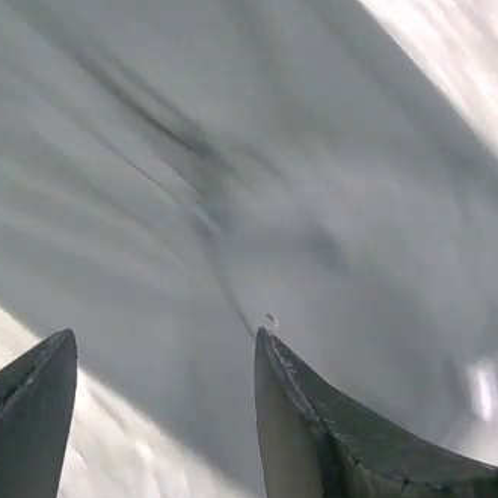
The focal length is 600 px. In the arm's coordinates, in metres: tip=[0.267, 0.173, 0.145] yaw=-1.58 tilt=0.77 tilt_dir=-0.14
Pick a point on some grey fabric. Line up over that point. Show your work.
Grey fabric: at (136, 118)
Spot straight below the gripper: (140, 278)
Error right in the picture ≈ -0.001 m
Error up in the picture ≈ 0.074 m
Picture right, in the arm's axes = (cos(yaw), sin(yaw)) = (cos(-1.58), sin(-1.58)) = (-0.009, -1.000)
Picture up, in the arm's axes = (-sin(yaw), cos(yaw)) = (1.000, -0.009)
Move = error right * picture right + error up * picture up = -0.001 * (-0.009, -1.000) + 0.074 * (1.000, -0.009) = (0.074, 0.000) m
Target = tip + move = (0.267, 0.173) + (0.074, 0.000) = (0.341, 0.173) m
Distance to move = sqrt(0.074^2 + 0.000^2) = 0.074 m
Lined up to begin with (within 0.02 m)? 0.074 >= 0.02, so no
